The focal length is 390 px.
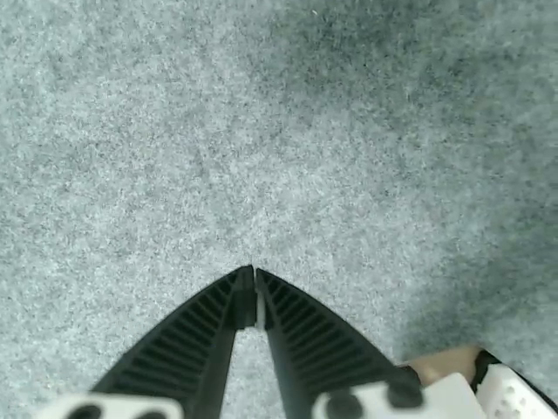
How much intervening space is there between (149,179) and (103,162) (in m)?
0.026

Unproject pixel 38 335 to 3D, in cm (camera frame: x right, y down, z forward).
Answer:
(-15.2, 8.0, 25.1)

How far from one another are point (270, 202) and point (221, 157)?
1.42 inches

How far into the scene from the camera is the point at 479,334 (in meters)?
0.229

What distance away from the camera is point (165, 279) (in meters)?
0.233

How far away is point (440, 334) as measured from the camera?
0.756ft

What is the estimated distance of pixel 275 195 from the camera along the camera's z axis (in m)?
0.213

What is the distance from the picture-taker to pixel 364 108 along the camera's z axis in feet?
0.647

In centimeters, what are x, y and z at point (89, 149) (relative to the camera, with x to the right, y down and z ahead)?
(-10.2, -3.3, 21.3)

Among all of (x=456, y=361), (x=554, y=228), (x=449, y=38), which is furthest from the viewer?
(x=456, y=361)

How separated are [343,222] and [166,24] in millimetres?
134

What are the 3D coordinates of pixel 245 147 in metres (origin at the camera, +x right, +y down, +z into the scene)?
(-0.017, -0.033, 0.207)

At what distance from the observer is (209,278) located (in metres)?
0.231

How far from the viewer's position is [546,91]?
189mm

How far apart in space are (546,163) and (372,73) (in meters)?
0.100

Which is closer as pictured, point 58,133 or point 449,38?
point 449,38

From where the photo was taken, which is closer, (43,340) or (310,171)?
(310,171)

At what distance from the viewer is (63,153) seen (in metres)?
0.214

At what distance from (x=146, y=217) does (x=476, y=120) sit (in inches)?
7.13

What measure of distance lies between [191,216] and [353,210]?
9.0 centimetres

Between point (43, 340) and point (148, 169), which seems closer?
point (148, 169)

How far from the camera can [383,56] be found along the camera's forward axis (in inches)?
7.46

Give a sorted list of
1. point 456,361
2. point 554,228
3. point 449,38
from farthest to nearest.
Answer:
point 456,361
point 554,228
point 449,38
